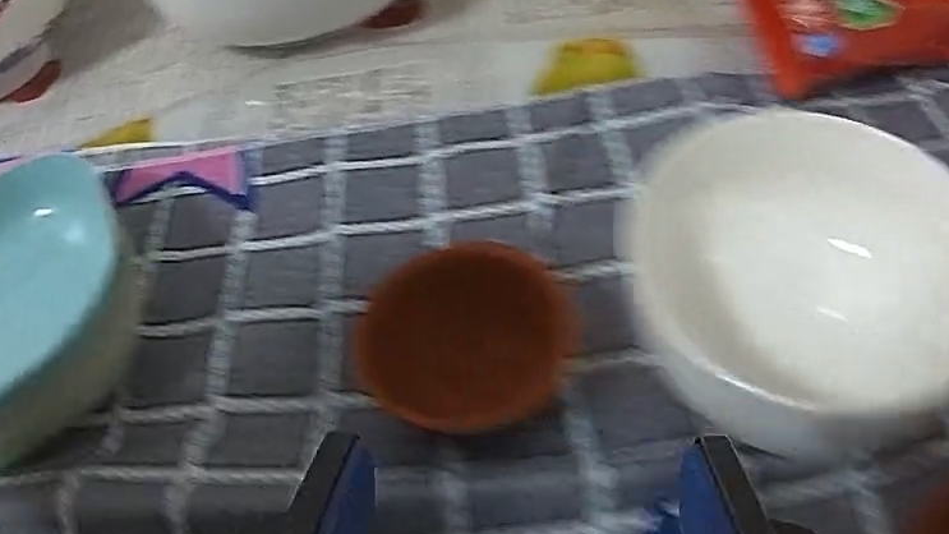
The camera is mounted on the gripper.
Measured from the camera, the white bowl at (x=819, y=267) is 22.9 centimeters away.
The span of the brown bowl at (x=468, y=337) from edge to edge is 6.4 centimeters.
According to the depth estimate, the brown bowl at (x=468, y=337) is 22.5 centimeters from the camera.
